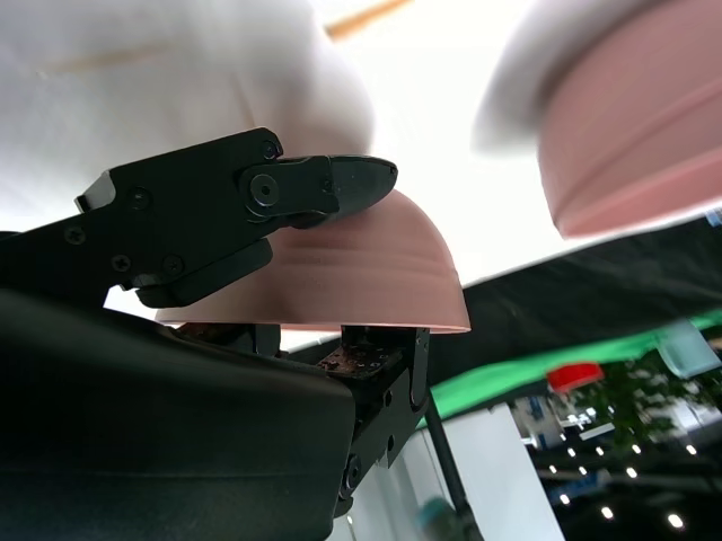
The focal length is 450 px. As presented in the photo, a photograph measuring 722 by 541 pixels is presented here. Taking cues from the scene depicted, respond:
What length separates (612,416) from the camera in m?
3.405

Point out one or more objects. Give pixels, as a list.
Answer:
- bowl (339, 281)

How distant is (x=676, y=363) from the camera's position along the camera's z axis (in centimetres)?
82.4

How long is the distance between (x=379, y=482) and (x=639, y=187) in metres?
1.577

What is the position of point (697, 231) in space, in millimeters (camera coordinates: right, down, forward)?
(634, -78, 835)

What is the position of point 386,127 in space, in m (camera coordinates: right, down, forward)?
(0.010, -0.068, 0.208)

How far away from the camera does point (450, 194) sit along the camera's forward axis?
0.972ft

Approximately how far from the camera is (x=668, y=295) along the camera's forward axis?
82.2cm

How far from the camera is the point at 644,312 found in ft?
2.657

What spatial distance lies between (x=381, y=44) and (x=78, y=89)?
0.103 meters

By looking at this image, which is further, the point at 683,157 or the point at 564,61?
the point at 564,61

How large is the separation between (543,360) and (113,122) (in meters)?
0.771

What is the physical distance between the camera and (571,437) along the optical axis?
15.111 ft

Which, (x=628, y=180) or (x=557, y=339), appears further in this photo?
(x=557, y=339)

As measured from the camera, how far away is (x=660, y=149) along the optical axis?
15.6 centimetres

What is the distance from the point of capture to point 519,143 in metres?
0.264

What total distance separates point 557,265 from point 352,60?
0.764m

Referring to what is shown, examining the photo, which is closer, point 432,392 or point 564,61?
point 564,61
